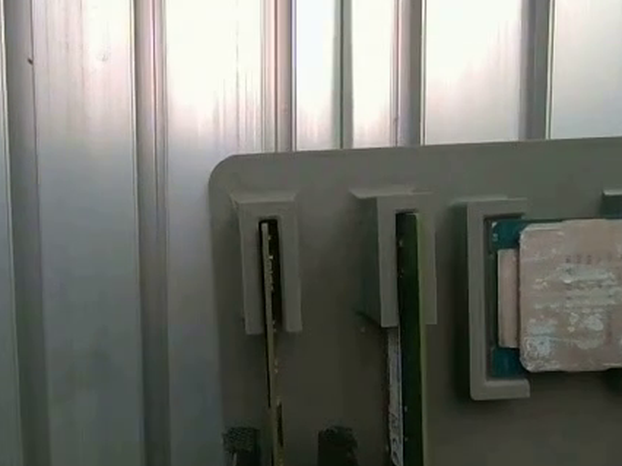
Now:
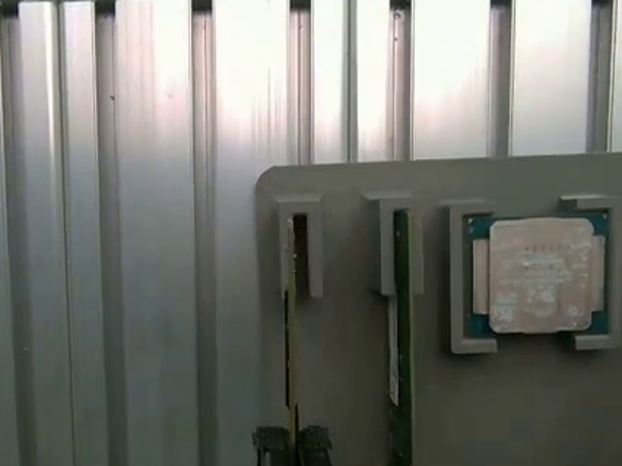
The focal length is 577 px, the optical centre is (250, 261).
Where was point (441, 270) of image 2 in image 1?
[461, 290]
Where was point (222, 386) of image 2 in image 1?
[175, 439]
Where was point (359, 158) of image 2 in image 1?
[355, 143]
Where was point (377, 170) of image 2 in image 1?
[371, 159]
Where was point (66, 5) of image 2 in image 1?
out of view
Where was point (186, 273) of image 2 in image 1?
[126, 293]
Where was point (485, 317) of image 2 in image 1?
[514, 352]
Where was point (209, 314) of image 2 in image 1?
[158, 346]
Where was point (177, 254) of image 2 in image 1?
[115, 268]
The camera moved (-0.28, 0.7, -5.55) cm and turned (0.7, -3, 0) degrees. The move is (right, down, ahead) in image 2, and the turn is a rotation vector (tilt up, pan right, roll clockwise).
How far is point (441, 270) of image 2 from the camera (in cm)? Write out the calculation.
In image 1: (461, 290)
Lens distortion: small
Without the rotation = (461, 290) rotated by (-0.7, 3, 0) degrees = (496, 298)
Disparity in x = 496 - 441 = 55 px
Pixels from centre = 496 - 250 = 246 px
Depth = (focal length × move right - pixels from centre × move ahead) / disparity = (577 × (-0.28) - 246 × (-5.55)) / 55 = (-161.56 - (-1365.3)) / 55 = 1203.74 / 55 = 21.9 cm
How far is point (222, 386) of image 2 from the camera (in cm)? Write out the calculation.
In image 1: (175, 439)
Lens distortion: small
Without the rotation = (175, 439) rotated by (-0.7, 3, 0) degrees = (205, 446)
Disparity in y = 446 - 386 = 60 px
Pixels from centre = 446 - 261 = 185 px
Depth = (focal length × move down - pixels from centre × move ahead) / disparity = (577 × 0.7 - 185 × (-5.55)) / 60 = (403.9 - (-1026.75)) / 60 = 1430.65 / 60 = 23.8 cm
